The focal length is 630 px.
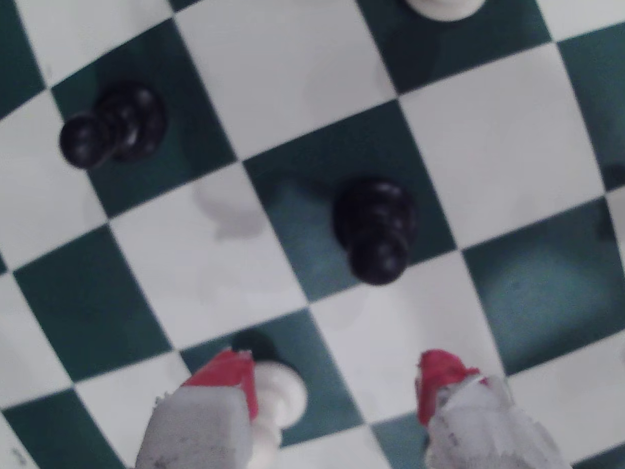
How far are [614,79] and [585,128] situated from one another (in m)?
0.013

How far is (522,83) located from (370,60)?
3.3cm

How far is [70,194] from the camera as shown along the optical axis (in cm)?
14.3

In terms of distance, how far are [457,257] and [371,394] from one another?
4.1 cm

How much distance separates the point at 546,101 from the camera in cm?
12.5

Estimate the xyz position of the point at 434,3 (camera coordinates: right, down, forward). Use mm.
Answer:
(24, -46, 116)

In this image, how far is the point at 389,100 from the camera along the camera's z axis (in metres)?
0.129

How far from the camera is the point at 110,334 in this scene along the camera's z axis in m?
0.153

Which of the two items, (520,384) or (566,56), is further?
(520,384)

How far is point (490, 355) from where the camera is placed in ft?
0.474

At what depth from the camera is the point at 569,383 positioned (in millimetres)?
145

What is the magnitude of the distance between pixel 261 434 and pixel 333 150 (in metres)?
0.068

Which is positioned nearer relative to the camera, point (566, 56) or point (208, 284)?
point (566, 56)

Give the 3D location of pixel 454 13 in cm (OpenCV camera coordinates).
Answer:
(2.8, -4.5, 11.7)

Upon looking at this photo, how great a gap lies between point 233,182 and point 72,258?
0.048 meters

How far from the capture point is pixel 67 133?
0.359ft

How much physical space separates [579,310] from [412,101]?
64 millimetres

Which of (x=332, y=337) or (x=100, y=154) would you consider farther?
(x=332, y=337)

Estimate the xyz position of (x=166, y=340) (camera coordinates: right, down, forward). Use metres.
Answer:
(-0.037, 0.027, 0.152)

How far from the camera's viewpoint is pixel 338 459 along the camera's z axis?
0.157 metres

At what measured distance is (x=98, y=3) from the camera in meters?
0.128
